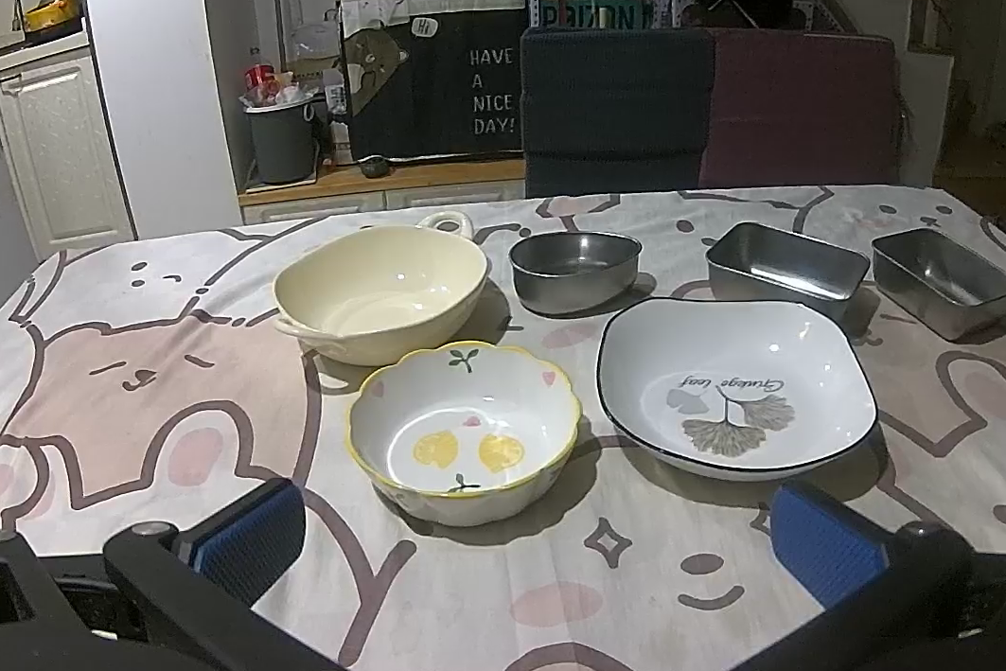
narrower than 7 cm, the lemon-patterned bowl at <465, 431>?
No
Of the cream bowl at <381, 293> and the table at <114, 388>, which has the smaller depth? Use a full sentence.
Between the cream bowl at <381, 293> and the table, the one that comes first in depth is the table.
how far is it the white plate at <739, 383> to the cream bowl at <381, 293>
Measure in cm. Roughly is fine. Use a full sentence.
The segment joining the white plate and the cream bowl at <381, 293> has a length of 33 cm.
